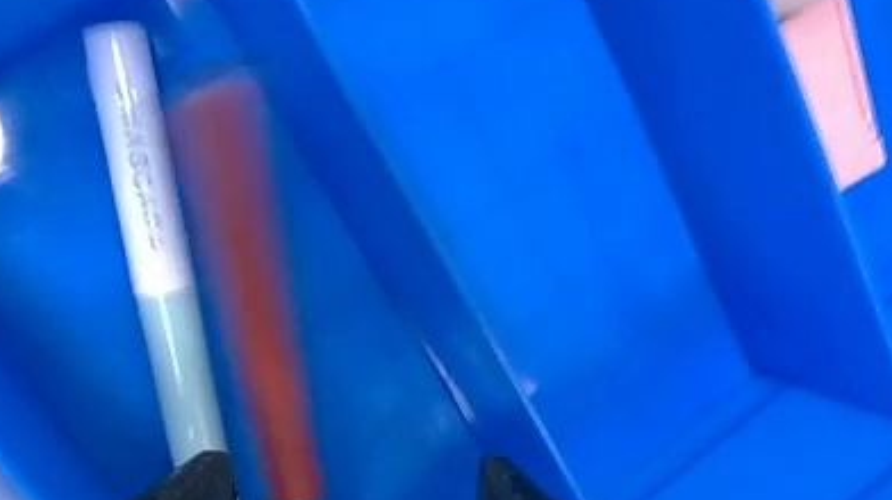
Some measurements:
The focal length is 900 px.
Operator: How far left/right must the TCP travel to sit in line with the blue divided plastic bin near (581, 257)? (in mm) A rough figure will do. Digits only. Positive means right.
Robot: 57
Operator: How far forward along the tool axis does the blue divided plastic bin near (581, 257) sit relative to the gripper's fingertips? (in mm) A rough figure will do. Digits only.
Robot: 93
